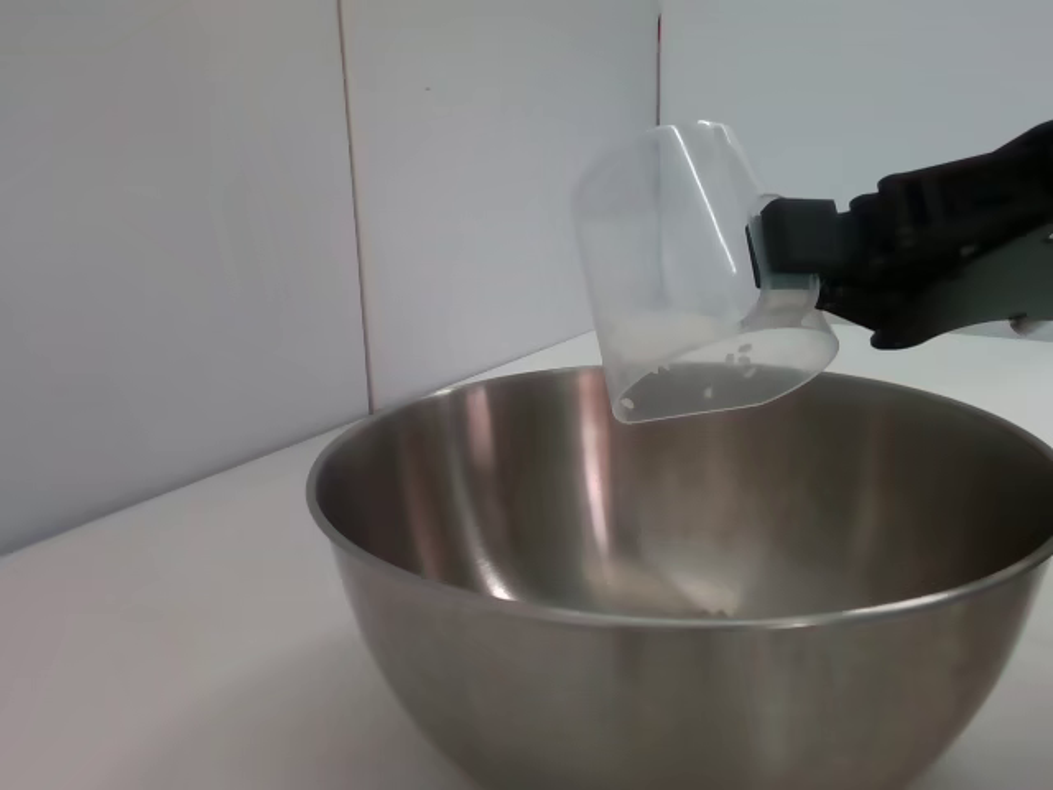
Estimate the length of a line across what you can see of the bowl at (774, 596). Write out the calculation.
Actual span ≈ 16.3 cm
Opposite edges: (344, 579), (1039, 579)
Span in the image = 1039 - 344 = 695 px
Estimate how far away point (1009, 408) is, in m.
0.629
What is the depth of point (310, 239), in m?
0.609
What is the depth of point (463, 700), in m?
0.239
